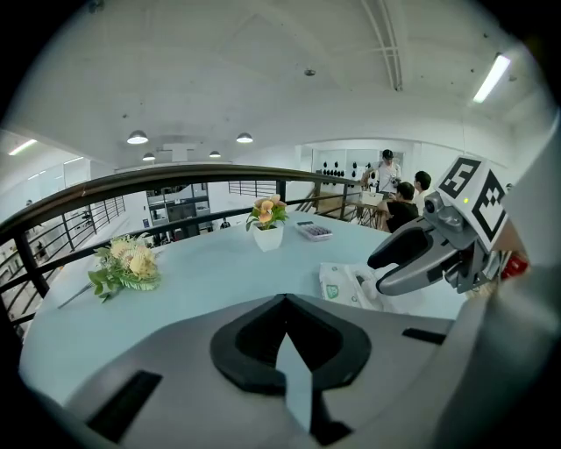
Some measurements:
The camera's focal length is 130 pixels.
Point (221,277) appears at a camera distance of 0.8 feet.
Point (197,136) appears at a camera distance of 12.7 feet.
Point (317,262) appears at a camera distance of 1.0 feet.
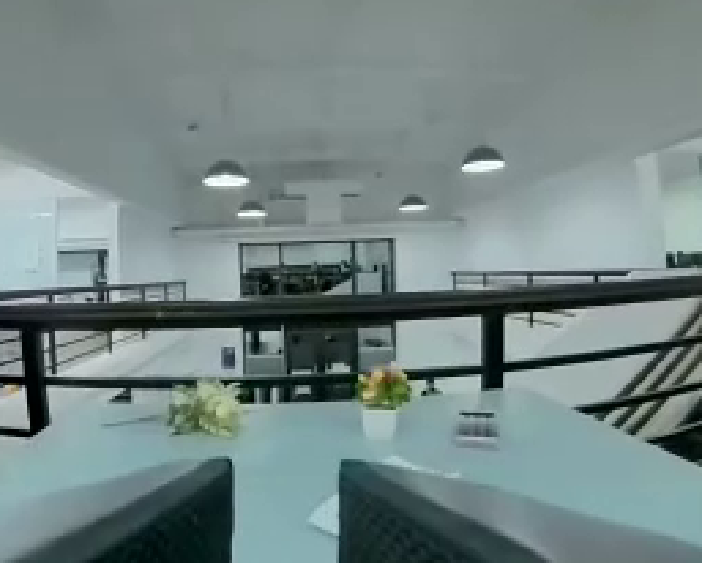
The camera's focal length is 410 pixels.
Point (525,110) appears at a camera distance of 15.1 feet.
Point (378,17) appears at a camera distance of 11.1 feet.
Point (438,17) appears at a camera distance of 11.3 feet.
